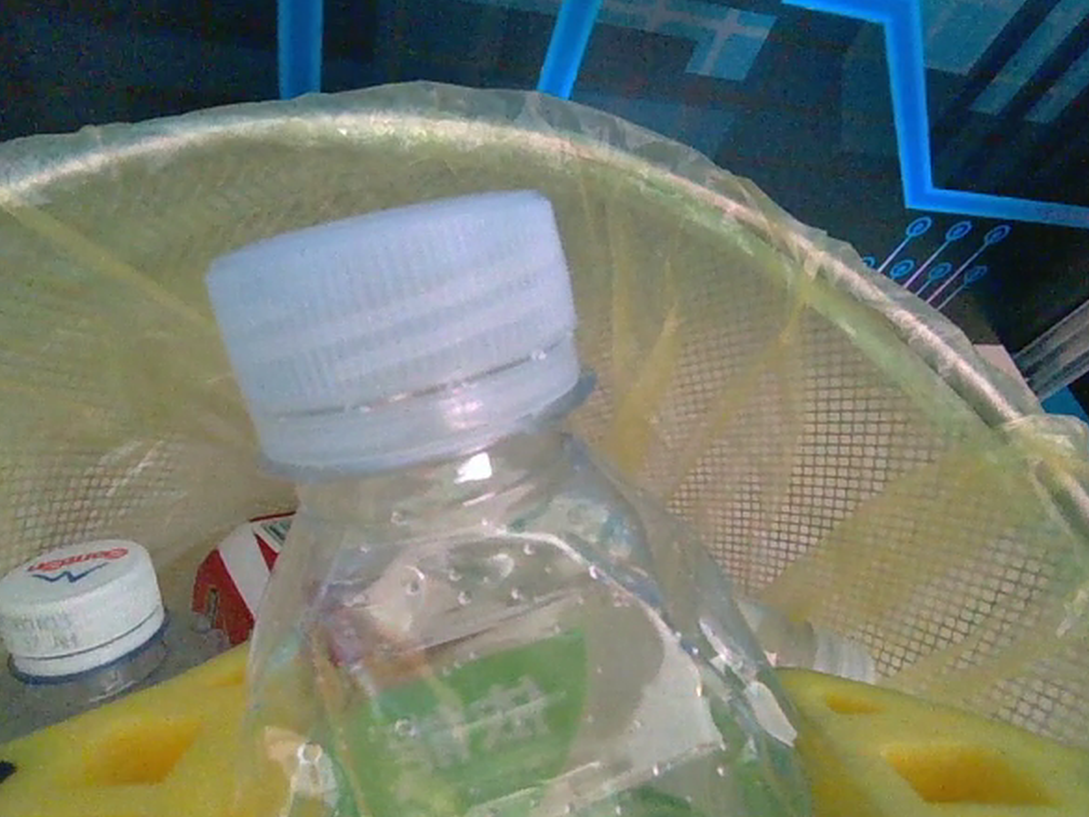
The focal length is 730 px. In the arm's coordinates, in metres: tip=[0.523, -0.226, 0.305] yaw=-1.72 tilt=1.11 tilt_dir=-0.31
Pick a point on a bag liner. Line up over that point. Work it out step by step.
Bag liner: pixel (728, 354)
Going straight down, the gripper lands at: (553, 693)
Error right in the picture ≈ 0.057 m
Error up in the picture ≈ 0.100 m
Picture right, in the arm's axes = (cos(yaw), sin(yaw)) = (cos(-1.72), sin(-1.72)) = (-0.149, -0.989)
Picture up, in the arm's axes = (-sin(yaw), cos(yaw)) = (0.989, -0.149)
Move = error right · picture right + error up · picture up = 0.057 · (-0.149, -0.989) + 0.100 · (0.989, -0.149) = (0.090, -0.071) m
Goal = tip + move = (0.523, -0.226) + (0.090, -0.071) = (0.613, -0.297) m
Distance to move = √(0.090² + (-0.071)²) = 0.115 m
Lined up already (within 0.02 m)? 0.115 ≥ 0.02, so no
